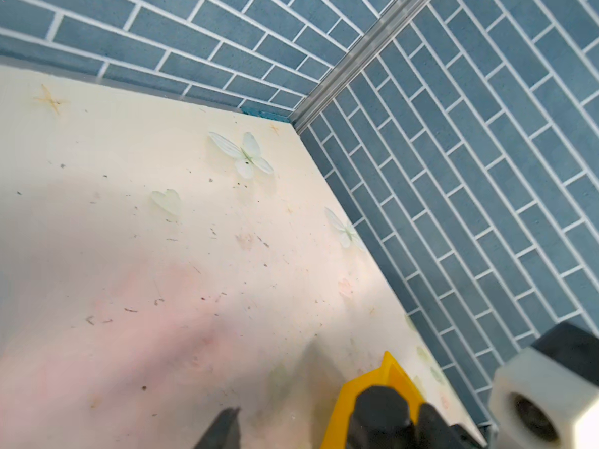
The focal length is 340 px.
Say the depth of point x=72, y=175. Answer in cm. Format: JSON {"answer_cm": 32.1}
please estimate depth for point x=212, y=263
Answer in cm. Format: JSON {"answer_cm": 38.0}
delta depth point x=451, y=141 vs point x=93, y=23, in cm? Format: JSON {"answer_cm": 24.2}
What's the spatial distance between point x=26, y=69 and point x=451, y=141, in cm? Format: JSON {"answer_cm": 61.3}
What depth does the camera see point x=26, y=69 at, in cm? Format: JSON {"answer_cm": 35.3}
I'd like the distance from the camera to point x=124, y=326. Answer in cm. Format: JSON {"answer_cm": 28.5}
